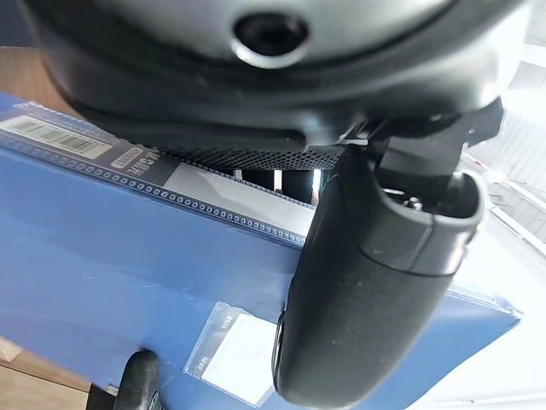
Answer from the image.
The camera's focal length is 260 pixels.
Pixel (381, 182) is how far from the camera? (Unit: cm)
6.1
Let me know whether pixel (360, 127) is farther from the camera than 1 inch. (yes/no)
Yes
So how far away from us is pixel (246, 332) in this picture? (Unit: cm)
11.9
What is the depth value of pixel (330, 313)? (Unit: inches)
2.9
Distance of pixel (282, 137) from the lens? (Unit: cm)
6.5
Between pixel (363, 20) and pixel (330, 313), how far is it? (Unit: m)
0.068
